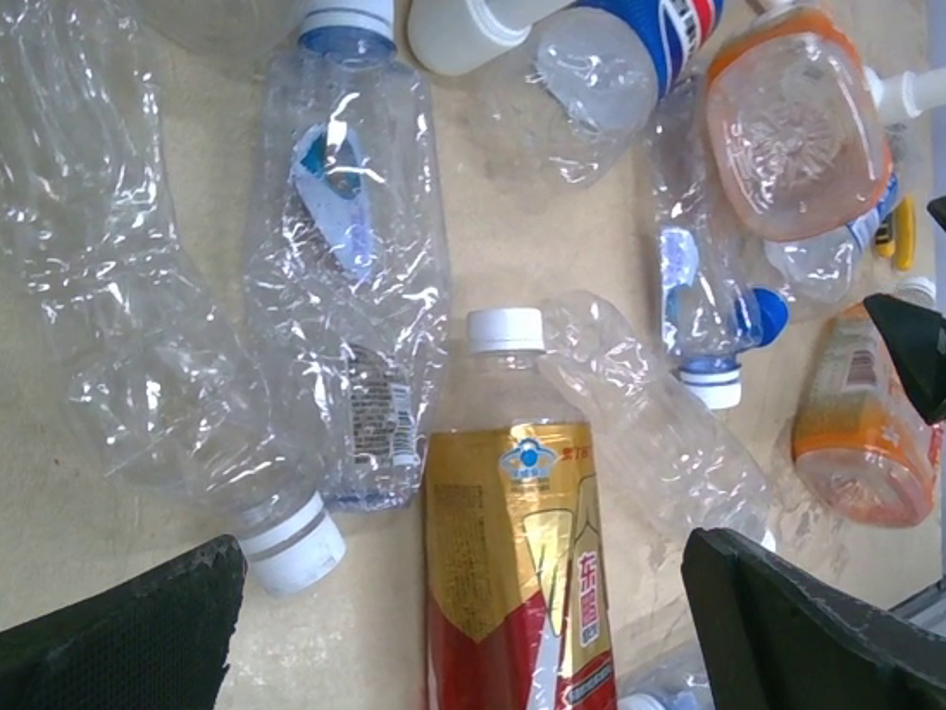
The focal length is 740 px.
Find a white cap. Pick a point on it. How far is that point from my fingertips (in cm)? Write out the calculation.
Where the fingertips would meet: pixel (476, 542), depth ≈ 14.8 cm
White cap: pixel (288, 569), depth ≈ 22.9 cm
Ahead = object depth − fingertip depth = 22.9 − 14.8 = 8.1 cm
Right of the fingertips ≈ -6.3 cm
Down from the fingertips ≈ 2.2 cm
Straight-line distance = √(ahead² + right² + down²) = √(8.1² + (-6.3)² + 2.2²) = 10.5 cm
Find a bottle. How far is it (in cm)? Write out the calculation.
Location: (345, 233)
Opposite edges: (245, 255), (447, 255)
Size in pixels = 447 − 245 = 202 px
Real size ≈ 7.1 cm
Distance = focal length × real size ÷ size in pixels = 740 × 7.1 ÷ 202 = 26.0 cm
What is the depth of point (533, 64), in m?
0.292
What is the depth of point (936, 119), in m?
0.750
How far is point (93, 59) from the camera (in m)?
0.189
